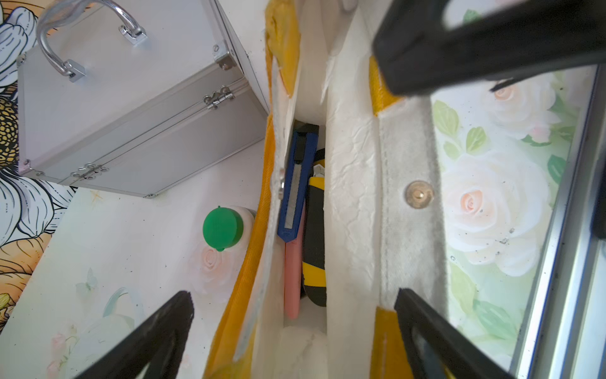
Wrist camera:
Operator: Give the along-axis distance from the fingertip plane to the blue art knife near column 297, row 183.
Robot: Close to 15.1 cm.
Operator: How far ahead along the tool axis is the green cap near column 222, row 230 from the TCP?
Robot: 11.5 cm more.
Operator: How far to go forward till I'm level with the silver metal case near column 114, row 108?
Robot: 16.1 cm forward.
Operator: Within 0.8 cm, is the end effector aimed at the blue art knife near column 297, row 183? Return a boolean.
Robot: false
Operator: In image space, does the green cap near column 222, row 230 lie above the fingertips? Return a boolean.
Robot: True.
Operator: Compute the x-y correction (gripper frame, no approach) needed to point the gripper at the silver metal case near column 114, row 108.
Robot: Move 18.3 cm left and 5.4 cm up.
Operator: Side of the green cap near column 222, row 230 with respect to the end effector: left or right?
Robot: That's left.
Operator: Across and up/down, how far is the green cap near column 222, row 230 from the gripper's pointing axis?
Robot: The gripper should go 7.6 cm left and 5.2 cm down.
